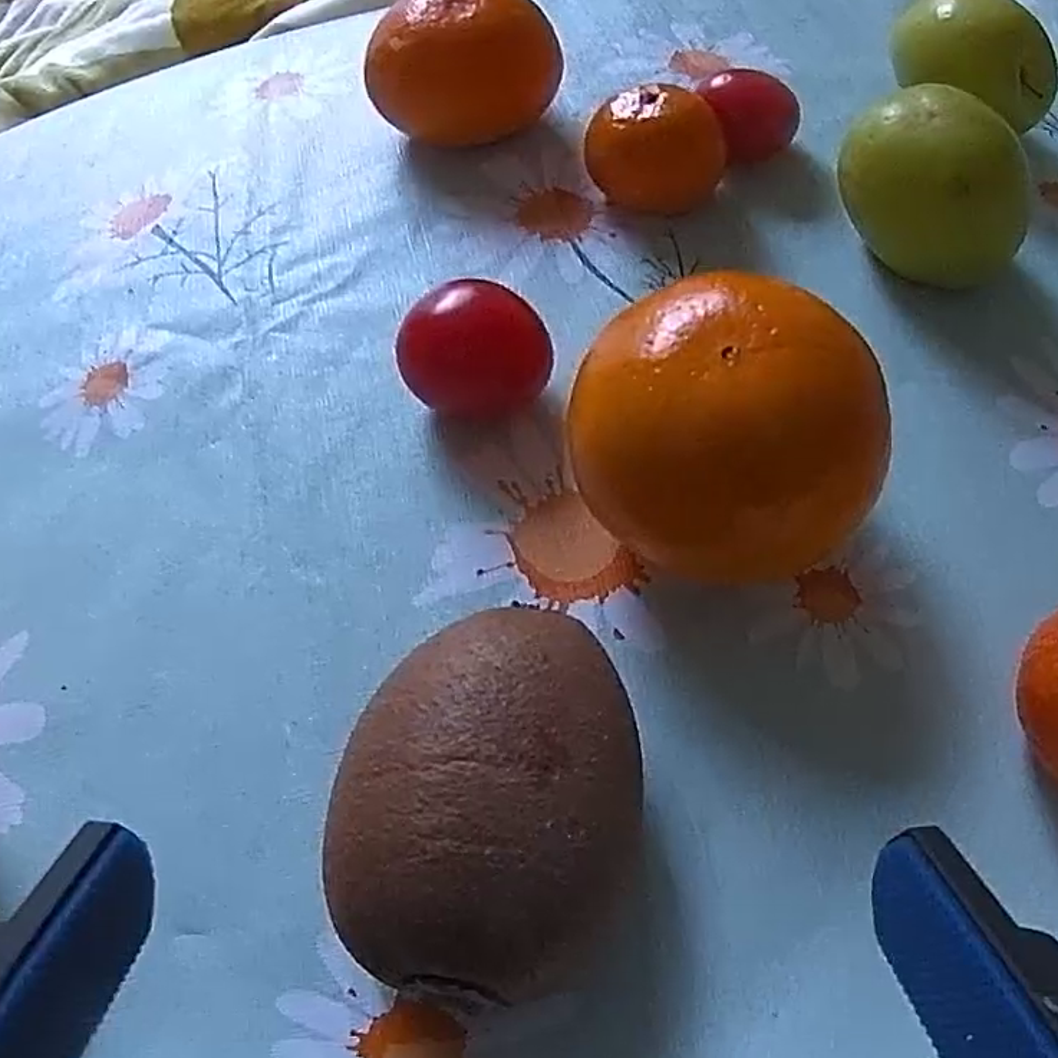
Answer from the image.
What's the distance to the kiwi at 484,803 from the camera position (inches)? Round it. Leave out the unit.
5
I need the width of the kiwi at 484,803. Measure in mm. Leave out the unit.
47
